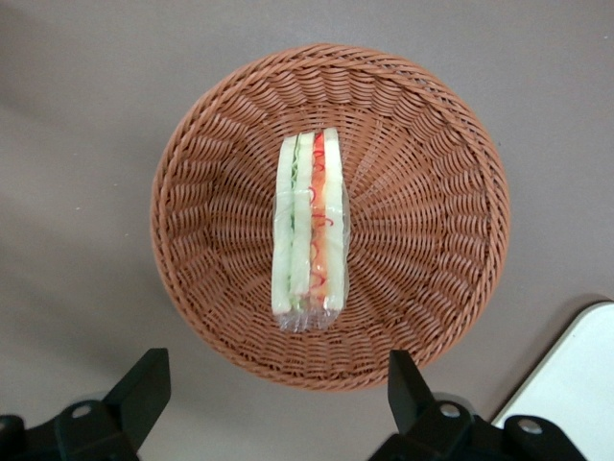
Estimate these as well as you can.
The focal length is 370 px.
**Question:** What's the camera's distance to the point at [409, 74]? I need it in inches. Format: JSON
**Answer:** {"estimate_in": 10.6}

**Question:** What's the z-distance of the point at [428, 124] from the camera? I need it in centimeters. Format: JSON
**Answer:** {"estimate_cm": 29.3}

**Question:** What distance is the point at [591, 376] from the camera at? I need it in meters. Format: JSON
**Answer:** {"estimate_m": 0.387}

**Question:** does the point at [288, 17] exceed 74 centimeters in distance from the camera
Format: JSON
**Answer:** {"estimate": false}

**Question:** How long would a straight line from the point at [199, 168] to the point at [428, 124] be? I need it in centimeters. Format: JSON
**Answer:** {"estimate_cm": 19.2}

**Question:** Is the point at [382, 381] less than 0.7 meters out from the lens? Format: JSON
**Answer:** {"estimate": true}

